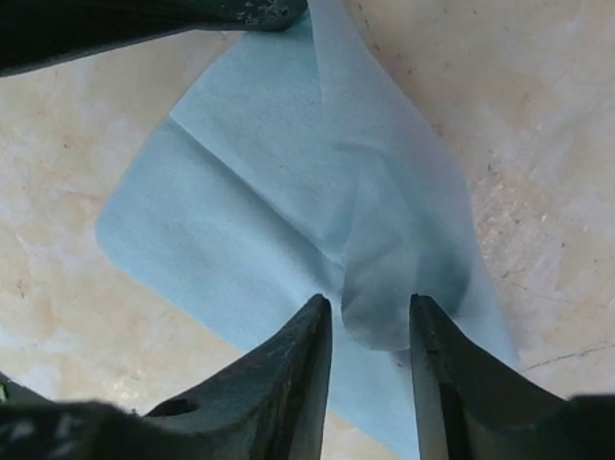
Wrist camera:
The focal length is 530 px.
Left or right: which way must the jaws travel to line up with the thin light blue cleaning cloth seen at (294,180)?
Left.
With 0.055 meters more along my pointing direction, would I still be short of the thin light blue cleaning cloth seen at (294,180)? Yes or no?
No.
